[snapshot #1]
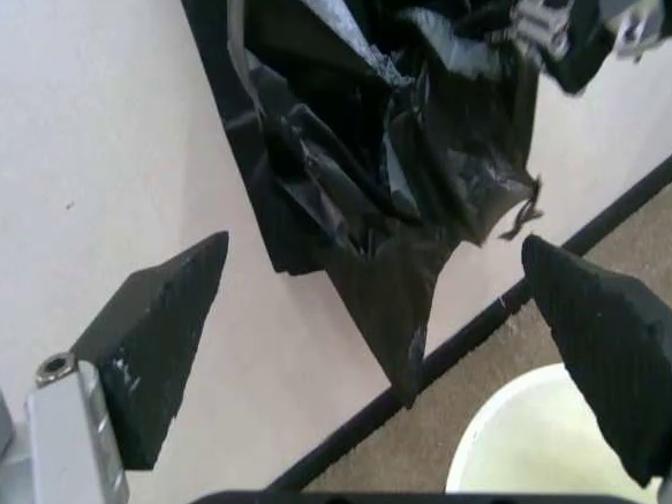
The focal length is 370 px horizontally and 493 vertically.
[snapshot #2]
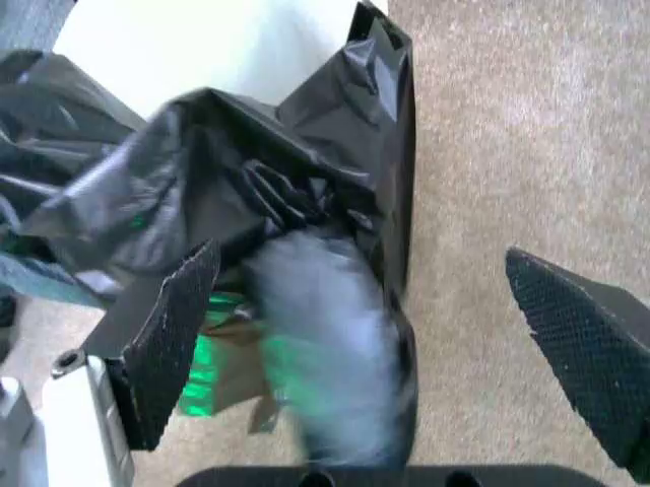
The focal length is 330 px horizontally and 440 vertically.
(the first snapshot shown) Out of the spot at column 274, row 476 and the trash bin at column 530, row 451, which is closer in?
trash bin at column 530, row 451

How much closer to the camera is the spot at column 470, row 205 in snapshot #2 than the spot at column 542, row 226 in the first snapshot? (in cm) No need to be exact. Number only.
25

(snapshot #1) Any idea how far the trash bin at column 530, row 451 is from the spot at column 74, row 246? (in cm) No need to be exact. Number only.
49

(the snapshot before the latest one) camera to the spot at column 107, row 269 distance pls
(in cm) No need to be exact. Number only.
38

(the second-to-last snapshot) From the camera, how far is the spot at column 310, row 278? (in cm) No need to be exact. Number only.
49

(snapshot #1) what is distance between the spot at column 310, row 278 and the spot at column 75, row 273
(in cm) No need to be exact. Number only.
26

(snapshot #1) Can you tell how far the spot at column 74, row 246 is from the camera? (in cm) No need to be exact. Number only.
36

